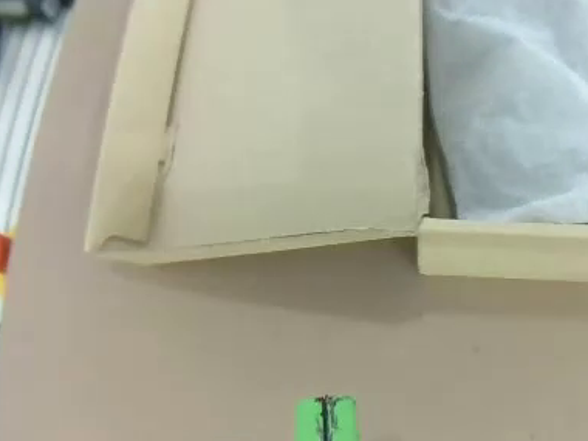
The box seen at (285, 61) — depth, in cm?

29.6 cm

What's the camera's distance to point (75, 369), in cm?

36.4 cm

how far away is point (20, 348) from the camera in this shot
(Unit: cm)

37.8 cm

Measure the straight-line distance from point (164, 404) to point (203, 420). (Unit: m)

0.029 m

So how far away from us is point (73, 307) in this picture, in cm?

37.5 cm

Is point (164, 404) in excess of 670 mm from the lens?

no

